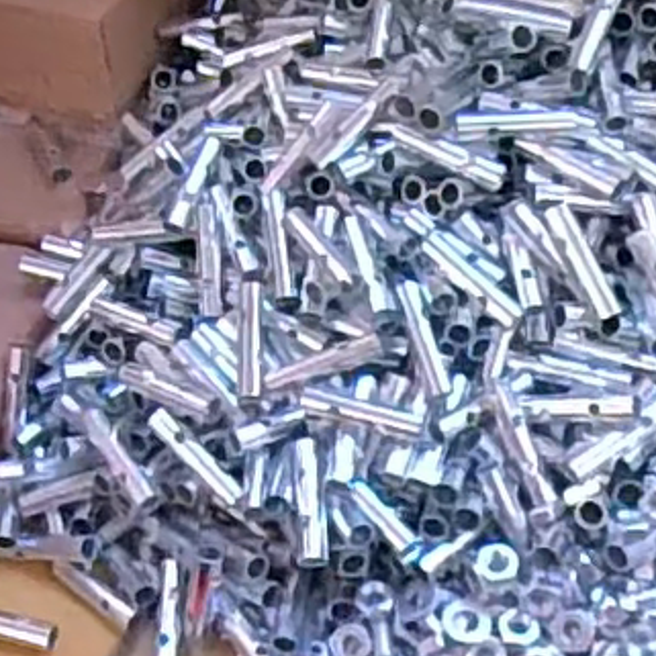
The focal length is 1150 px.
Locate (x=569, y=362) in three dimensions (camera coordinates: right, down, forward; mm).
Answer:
(87, 12, 418)

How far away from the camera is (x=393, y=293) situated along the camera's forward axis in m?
0.412

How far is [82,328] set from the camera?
460 millimetres

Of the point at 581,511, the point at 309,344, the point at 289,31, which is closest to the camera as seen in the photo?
the point at 581,511

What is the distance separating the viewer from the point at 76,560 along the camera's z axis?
1.420 feet

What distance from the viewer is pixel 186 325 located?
44.1 cm

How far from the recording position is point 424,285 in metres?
0.416

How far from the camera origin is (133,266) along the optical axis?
463 millimetres

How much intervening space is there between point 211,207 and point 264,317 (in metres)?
0.053

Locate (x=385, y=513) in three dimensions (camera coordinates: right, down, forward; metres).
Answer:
(0.019, 0.064, 0.396)

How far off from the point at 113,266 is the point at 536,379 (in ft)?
0.569

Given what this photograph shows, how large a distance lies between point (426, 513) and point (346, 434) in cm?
3.9

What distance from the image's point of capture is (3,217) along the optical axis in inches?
20.01

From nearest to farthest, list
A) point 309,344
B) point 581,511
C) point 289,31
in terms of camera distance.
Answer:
point 581,511 < point 309,344 < point 289,31

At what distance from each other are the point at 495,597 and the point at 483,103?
18.1 centimetres

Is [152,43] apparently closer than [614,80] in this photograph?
No

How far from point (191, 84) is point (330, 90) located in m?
0.097

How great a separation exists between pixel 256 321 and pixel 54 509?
11.1 centimetres

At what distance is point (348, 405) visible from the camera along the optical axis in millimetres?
403

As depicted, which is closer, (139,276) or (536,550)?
(536,550)

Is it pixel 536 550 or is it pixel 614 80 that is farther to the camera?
pixel 614 80

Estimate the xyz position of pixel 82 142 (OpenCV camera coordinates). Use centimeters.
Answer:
(-11.5, -8.7, 53.0)

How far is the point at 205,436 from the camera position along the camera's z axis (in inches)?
16.67
